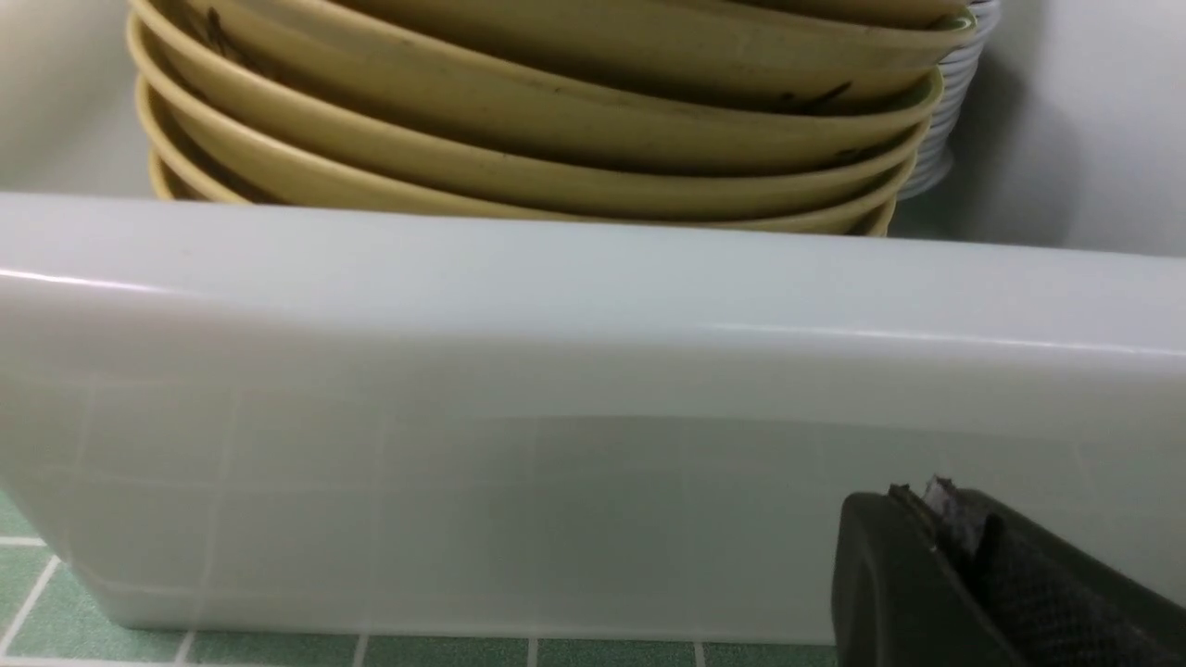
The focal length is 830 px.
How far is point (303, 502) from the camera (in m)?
0.155
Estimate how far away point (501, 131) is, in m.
0.145
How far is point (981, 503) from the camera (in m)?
0.112
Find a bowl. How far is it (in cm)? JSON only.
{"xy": [426, 84], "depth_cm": 13.9}
